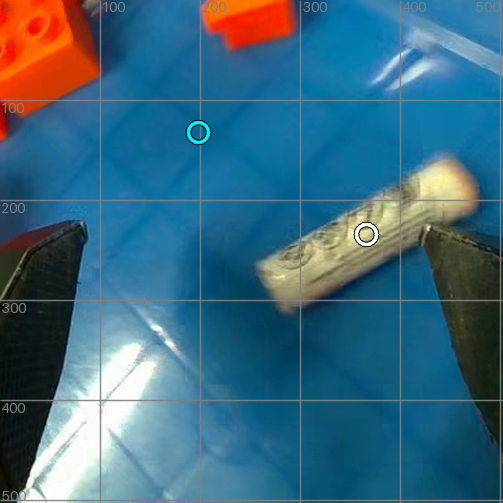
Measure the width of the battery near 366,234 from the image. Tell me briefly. My estimate is 14 millimeters.
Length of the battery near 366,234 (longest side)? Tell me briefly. 53 millimeters end to end.
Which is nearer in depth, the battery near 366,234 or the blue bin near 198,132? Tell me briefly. The battery is closest.
